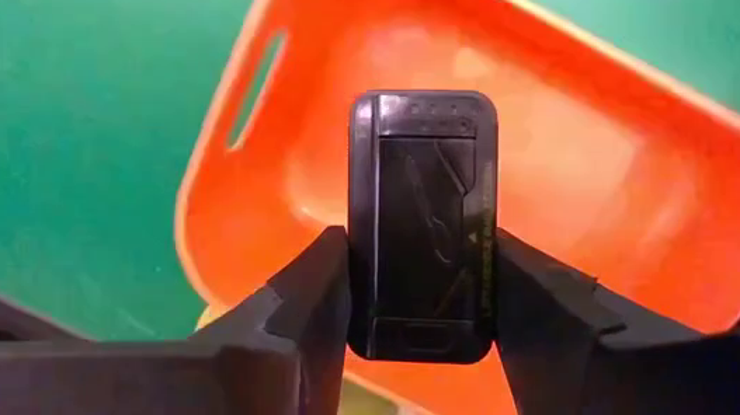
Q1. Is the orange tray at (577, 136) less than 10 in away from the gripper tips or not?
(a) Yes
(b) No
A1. (a)

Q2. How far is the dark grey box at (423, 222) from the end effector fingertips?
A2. 0.8 in

